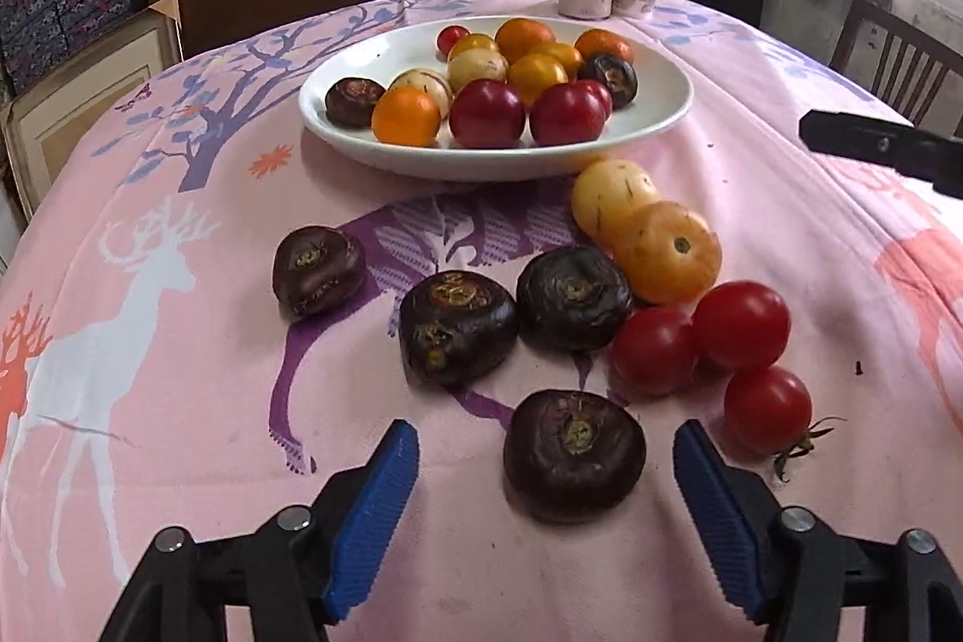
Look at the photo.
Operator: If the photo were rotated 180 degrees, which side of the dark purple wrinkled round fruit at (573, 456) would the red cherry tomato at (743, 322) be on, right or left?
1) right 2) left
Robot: 2
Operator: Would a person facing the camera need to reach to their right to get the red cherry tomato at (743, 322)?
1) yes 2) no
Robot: 2
